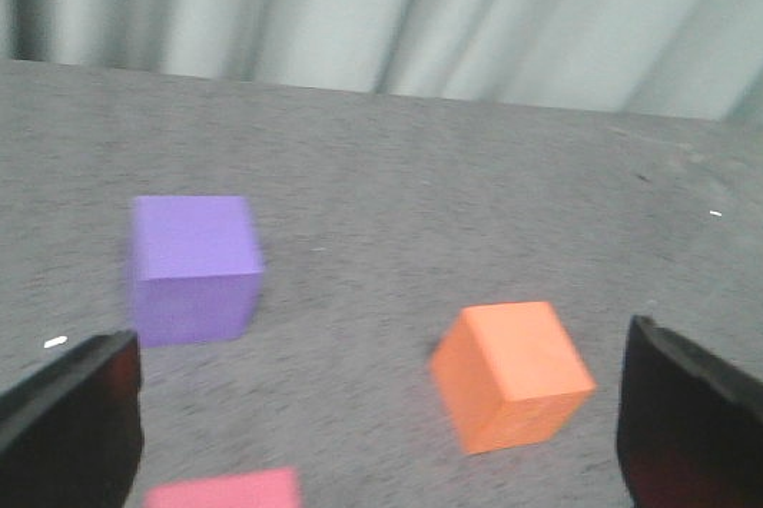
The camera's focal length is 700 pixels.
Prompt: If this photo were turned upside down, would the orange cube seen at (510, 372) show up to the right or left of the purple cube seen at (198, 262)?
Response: left

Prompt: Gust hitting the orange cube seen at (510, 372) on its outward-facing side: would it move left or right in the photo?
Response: left

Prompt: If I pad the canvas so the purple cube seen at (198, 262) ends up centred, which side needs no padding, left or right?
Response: right

